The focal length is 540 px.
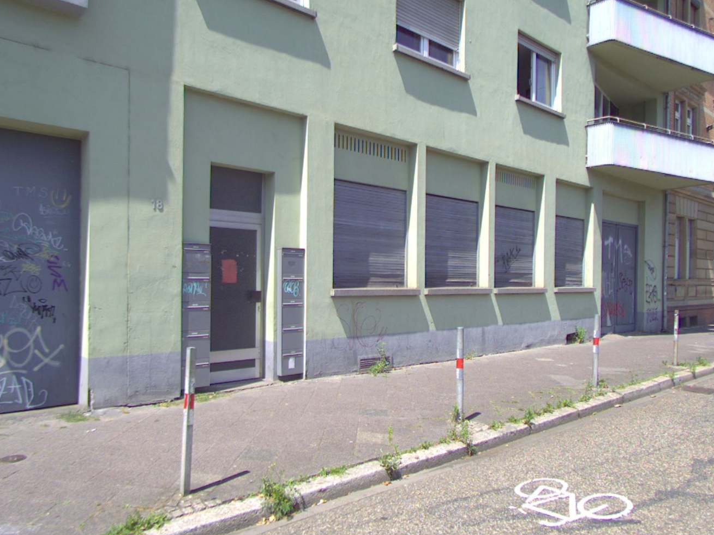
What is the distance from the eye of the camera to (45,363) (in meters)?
5.41

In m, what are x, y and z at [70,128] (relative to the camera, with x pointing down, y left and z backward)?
(-1.38, 2.95, -5.42)

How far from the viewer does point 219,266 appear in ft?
22.5

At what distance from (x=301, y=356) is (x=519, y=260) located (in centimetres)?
592

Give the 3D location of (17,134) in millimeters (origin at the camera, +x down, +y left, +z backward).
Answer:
(-1284, 3410, -5270)

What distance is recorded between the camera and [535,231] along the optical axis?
1180cm

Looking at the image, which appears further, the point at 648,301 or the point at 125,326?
the point at 648,301

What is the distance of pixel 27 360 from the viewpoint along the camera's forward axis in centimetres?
533

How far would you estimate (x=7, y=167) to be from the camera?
17.1 ft

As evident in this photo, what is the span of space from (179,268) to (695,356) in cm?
970

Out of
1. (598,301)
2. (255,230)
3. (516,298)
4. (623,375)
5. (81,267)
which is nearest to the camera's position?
(81,267)

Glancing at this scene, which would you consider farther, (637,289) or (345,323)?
(637,289)

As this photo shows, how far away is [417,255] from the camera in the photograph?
29.4 feet

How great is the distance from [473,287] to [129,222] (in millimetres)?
6169

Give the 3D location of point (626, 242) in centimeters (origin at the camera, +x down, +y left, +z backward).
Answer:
(-63, -711, -1483)

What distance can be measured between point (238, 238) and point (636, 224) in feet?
40.7

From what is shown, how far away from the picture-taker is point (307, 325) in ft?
24.2

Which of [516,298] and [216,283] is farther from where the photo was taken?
[516,298]

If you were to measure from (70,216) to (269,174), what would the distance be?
8.59 ft

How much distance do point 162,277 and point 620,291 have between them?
12.5 metres

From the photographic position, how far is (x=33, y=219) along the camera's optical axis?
536cm

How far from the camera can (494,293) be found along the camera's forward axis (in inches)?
410

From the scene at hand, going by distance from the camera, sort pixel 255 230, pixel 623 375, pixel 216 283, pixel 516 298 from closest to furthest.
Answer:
1. pixel 216 283
2. pixel 255 230
3. pixel 623 375
4. pixel 516 298
